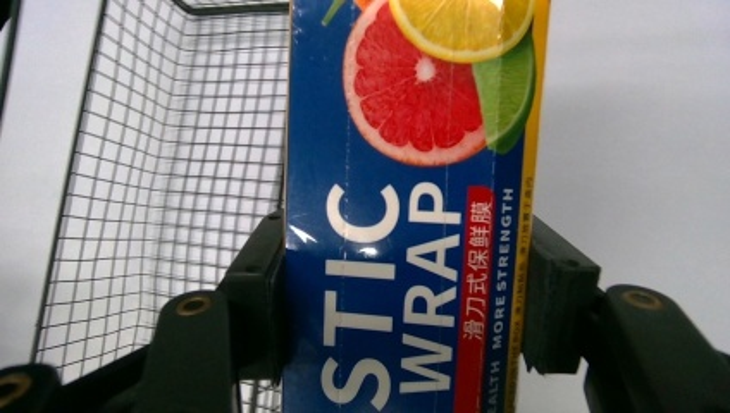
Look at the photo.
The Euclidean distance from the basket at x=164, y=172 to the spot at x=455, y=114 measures 11.5 inches.
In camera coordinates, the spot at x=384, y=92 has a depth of 2.5 inches.
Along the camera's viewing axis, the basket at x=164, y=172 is 11.7 inches out.
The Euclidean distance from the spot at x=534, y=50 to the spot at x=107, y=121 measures 13.7 inches.
